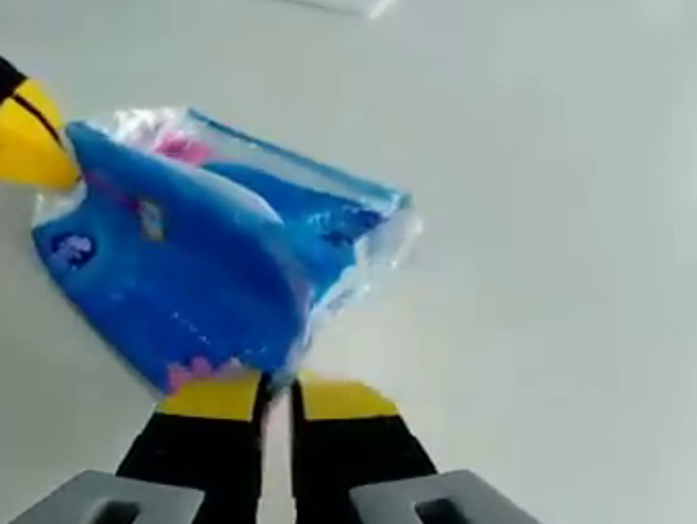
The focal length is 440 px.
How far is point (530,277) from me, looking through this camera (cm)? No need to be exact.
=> ~16cm
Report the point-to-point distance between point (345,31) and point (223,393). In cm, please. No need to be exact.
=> ~25cm
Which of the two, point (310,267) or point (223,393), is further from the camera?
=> Point (310,267)
